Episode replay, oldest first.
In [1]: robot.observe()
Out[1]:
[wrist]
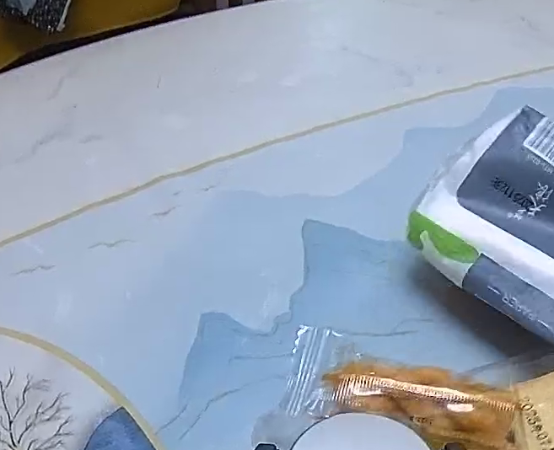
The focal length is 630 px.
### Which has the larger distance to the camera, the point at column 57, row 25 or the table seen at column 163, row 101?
The point at column 57, row 25.

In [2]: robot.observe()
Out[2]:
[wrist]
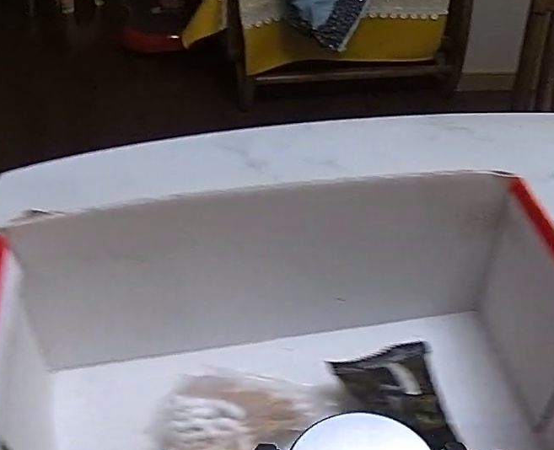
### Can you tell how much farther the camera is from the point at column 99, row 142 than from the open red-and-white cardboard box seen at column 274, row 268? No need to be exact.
Roughly 1626mm.

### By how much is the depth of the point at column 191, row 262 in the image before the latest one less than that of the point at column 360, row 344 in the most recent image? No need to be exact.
108mm.

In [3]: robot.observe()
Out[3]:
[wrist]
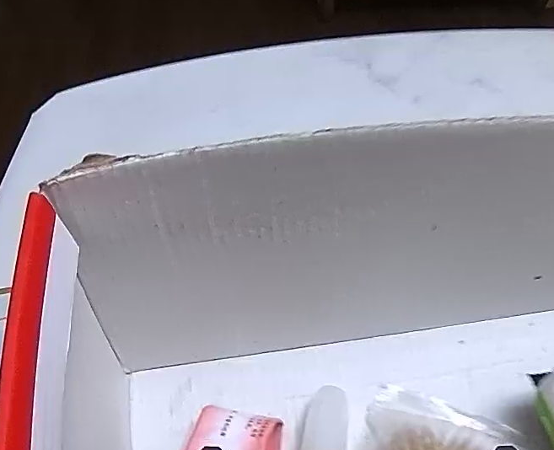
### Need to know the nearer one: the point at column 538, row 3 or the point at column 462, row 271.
The point at column 462, row 271.

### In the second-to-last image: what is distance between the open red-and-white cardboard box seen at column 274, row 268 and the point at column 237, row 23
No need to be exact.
Roughly 1686mm.

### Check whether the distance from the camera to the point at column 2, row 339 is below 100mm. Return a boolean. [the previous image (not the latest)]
False

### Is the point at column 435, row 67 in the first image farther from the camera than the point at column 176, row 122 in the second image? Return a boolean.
False

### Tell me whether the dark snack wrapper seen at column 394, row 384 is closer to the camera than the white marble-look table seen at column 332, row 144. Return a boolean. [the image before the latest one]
True

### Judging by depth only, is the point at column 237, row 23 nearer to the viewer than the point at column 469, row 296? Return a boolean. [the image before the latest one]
False

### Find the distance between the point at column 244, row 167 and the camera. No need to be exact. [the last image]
Roughly 202mm.

